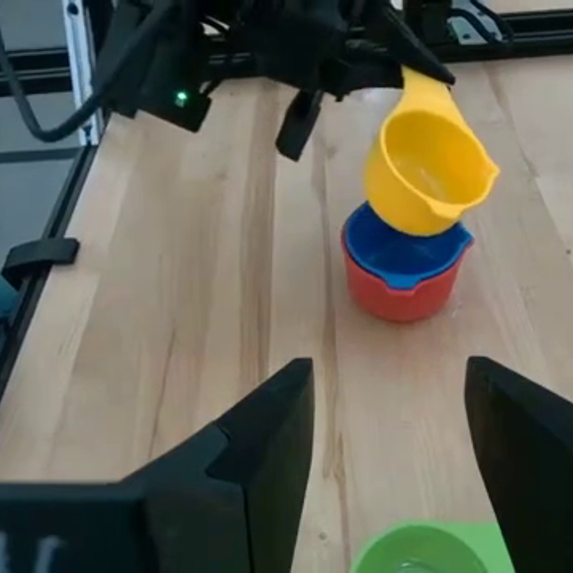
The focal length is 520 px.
Estimate how far the red cup near (403,293) sits to the left or right of the gripper tips. Answer in a sentence.
Answer:
To line the gripper up with the red cup near (403,293), it needs to move 3.2 cm to the right.
Estimate how far the blue cup near (408,247) sits to the left or right of the gripper tips. Answer in a sentence.
Answer:
To line the gripper up with the blue cup near (408,247), it needs to move 3.5 cm to the right.
So how far away from us is the red cup near (403,293) in this picture? Answer in a sentence.
Answer:
The camera sees the red cup near (403,293) at a depth of 33.3 cm.
